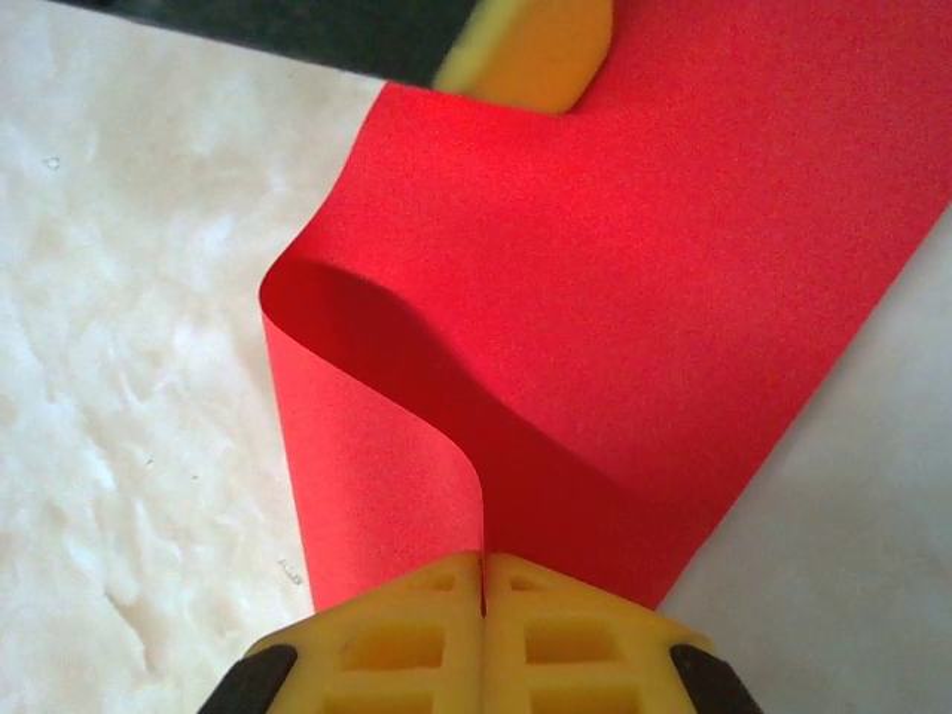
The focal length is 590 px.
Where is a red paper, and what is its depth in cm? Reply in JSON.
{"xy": [583, 311], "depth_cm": 10.3}
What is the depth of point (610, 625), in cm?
6.9
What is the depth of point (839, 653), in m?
0.087
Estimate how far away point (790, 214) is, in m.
0.090
